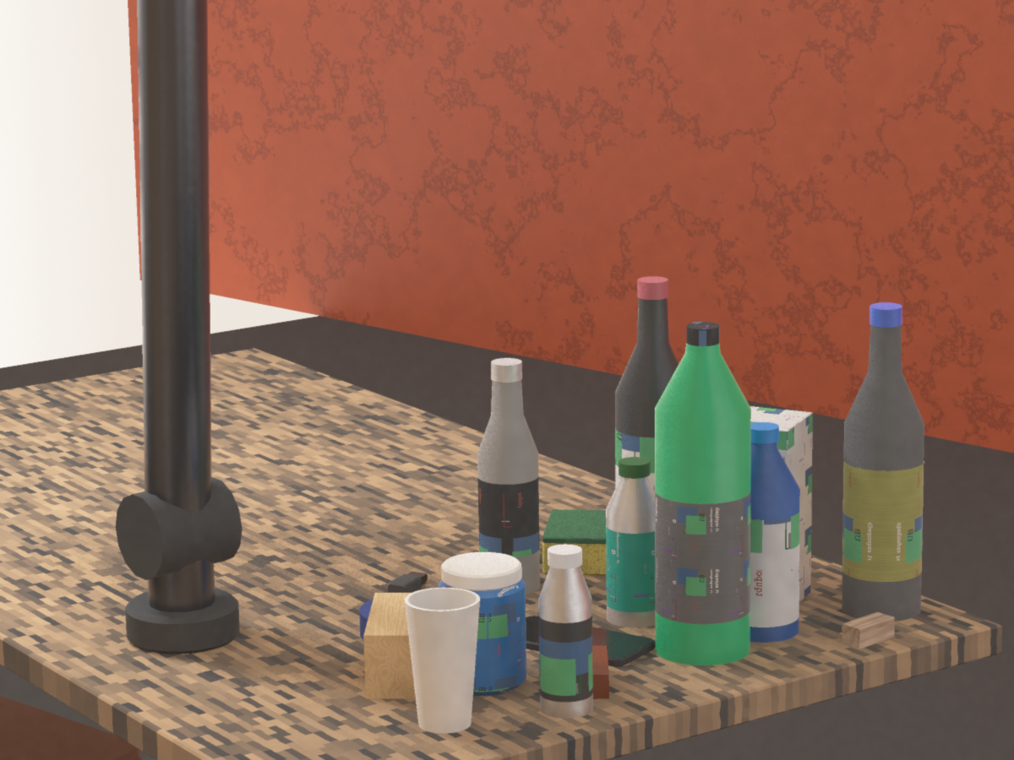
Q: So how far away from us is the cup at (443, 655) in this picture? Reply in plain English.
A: In camera coordinates, the cup at (443, 655) has a depth of 8.7 ft.
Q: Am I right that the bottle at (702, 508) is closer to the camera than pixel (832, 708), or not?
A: yes
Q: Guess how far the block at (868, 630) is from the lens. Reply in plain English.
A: From where the picture was taken, the block at (868, 630) is about 9.5 ft away.
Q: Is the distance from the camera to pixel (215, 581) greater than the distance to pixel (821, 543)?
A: no
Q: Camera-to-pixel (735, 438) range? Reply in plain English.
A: The range from the camera to pixel (735, 438) is 9.2 ft.
